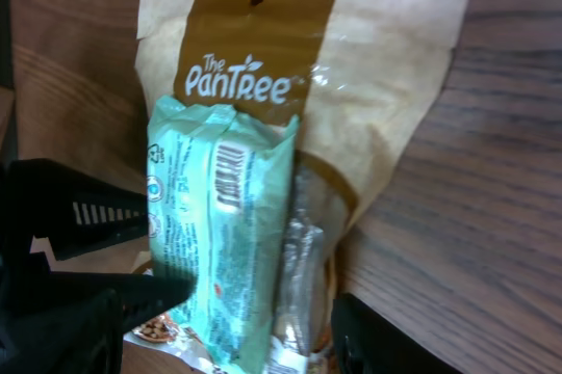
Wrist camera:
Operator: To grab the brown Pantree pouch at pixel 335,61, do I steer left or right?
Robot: right
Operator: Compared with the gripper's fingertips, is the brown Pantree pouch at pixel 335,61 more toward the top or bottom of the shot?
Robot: top
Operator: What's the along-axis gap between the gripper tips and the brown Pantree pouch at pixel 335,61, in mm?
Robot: around 66 millimeters
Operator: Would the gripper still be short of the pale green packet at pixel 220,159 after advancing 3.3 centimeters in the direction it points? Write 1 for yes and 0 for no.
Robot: 1
